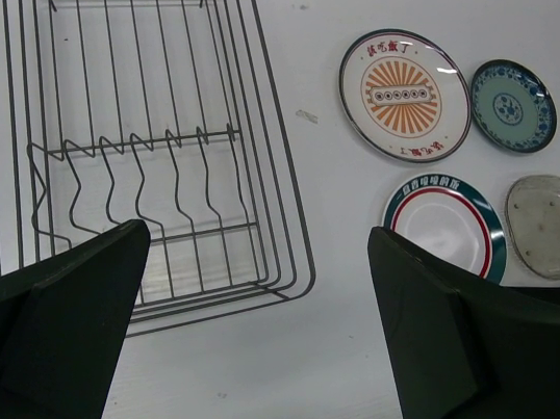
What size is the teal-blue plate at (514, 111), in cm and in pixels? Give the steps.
Physical size ≈ 15.1 cm
Edges: (477, 71), (549, 143)
Apparent size = sqrt((549 - 477)^2 + (143 - 71)^2) = 102 px
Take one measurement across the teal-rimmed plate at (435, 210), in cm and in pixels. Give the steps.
Physical size ≈ 16.8 cm
Edges: (396, 190), (506, 248)
Apparent size = sqrt((506 - 396)^2 + (248 - 190)^2) = 124 px
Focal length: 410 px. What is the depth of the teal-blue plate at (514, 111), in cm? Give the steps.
Distance = focal length * physical size / apparent size = 410 * 15.1 / 102 = 60.7 cm
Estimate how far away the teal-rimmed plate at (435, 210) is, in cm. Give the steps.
Distance = focal length * physical size / apparent size = 410 * 16.8 / 124 = 55.5 cm
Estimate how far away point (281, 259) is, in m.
0.469
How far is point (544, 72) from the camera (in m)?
0.652
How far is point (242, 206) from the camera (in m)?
0.474
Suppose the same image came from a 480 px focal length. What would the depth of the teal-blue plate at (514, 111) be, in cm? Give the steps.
Distance = focal length * physical size / apparent size = 480 * 15.1 / 102 = 71.1 cm
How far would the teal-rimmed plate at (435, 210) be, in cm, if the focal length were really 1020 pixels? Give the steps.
Distance = focal length * physical size / apparent size = 1020 * 16.8 / 124 = 138.2 cm
